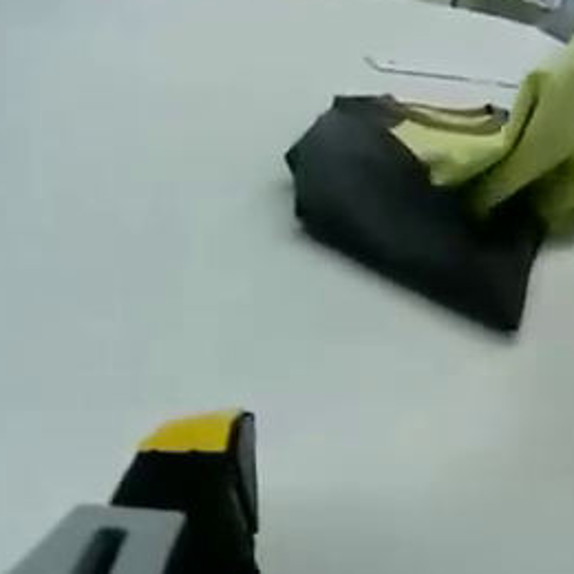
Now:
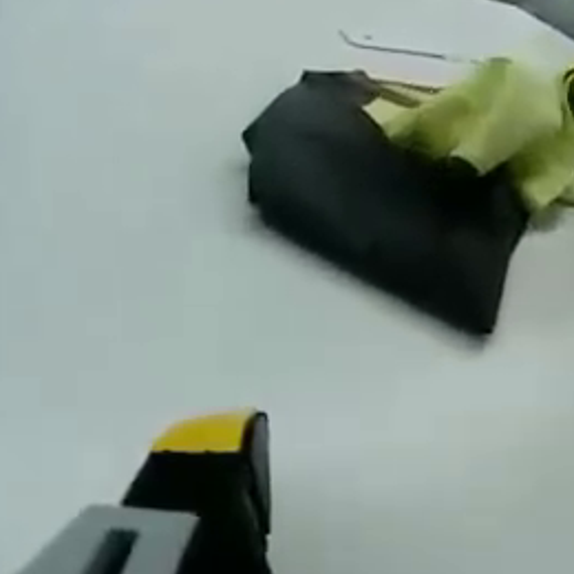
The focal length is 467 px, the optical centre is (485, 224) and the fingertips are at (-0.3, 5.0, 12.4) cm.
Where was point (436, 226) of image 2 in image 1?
[462, 238]
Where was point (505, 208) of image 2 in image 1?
[526, 219]
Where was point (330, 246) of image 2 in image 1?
[374, 257]
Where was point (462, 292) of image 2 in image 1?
[492, 299]
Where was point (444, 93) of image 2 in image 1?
[470, 113]
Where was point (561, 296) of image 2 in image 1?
out of view
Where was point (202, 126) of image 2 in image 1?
[243, 150]
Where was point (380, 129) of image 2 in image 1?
[408, 149]
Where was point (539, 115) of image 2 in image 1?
[566, 128]
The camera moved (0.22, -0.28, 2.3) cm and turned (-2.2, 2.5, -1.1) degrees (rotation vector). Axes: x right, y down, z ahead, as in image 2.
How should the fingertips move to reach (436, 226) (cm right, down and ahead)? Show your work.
Match in image 1: (462, 238)
Lens distortion: small
With the camera's turn undone = (462, 238) rotated by (2.2, -2.5, 1.1) degrees = (441, 219)
Shift in y = 219 - 226 = -7 px, too small to triangulate
Depth: about 22.4 cm
Right of the camera = (x - centre x) * depth / focal length = (436 - 485) * 22.4 / 467 = -2.4 cm
Down from the camera = (y - centre y) * depth / focal length = (226 - 224) * 22.4 / 467 = 0.1 cm
Offset = (right, down, depth) - fingertips = (-2.4, 0.1, 22.4) - (-0.3, 5.0, 12.4) = (-2.1, -4.9, 10.0) cm
Between the fingers? no
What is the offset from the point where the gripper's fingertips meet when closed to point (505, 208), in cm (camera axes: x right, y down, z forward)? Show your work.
Match in image 1: (526, 219)
Lens distortion: small
With the camera's turn undone = (526, 219) rotated by (2.2, -2.5, 1.1) degrees = (506, 202)
Shift in y = 202 - 208 = -6 px, too small to triangulate
Depth: about 27.3 cm
Right of the camera = (x - centre x) * depth / focal length = (505 - 485) * 27.3 / 467 = 1.2 cm
Down from the camera = (y - centre y) * depth / focal length = (208 - 224) * 27.3 / 467 = -0.9 cm
Offset = (right, down, depth) - fingertips = (1.2, -0.9, 27.3) - (-0.3, 5.0, 12.4) = (1.5, -5.9, 14.9) cm
Between the fingers? no
